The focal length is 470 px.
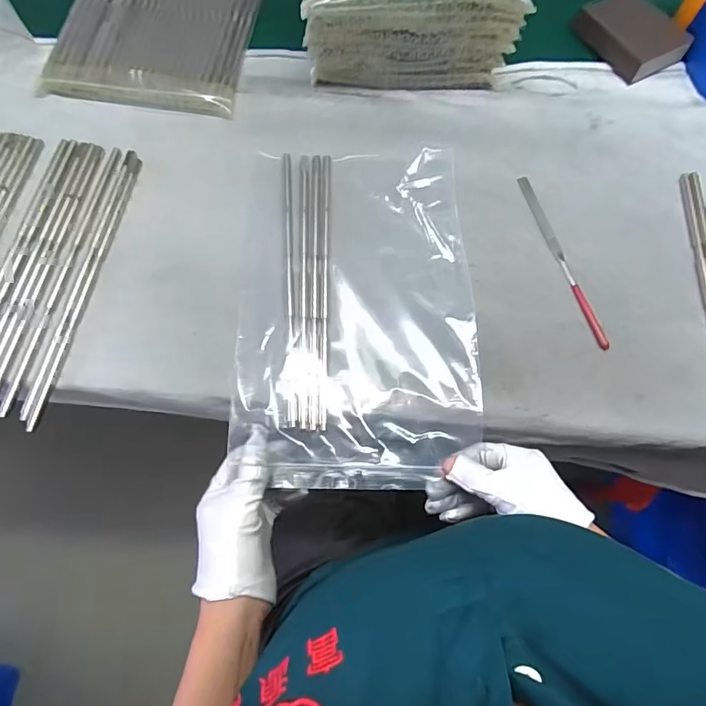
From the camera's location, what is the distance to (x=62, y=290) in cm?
39.9

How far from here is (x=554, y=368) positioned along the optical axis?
386 mm

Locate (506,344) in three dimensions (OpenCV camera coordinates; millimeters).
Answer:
(128, -7, 394)

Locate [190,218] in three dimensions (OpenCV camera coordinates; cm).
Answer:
(-14.8, -12.2, 42.9)

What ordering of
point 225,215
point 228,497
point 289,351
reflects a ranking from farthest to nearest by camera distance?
point 225,215 → point 289,351 → point 228,497

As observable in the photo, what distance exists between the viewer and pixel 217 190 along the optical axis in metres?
0.436

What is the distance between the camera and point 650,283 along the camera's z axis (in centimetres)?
40.9

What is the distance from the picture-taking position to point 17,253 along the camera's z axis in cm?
40.6

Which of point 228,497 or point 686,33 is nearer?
point 228,497

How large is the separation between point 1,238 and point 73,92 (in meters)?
0.167

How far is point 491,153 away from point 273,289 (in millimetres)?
245

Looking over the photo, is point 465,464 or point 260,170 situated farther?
point 260,170

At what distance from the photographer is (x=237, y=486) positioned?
0.342 metres

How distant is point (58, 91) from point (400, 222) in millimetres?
360

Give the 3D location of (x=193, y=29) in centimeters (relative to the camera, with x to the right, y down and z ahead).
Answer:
(-16.2, -33.0, 47.9)

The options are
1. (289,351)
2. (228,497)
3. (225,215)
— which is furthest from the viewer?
(225,215)

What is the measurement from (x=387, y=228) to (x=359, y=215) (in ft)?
0.094

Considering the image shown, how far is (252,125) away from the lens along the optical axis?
0.454 metres

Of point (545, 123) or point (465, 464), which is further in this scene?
point (545, 123)

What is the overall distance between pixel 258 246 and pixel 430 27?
0.242m

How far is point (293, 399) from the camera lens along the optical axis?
373 millimetres

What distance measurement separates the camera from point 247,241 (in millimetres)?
422

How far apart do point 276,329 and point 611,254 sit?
301 mm
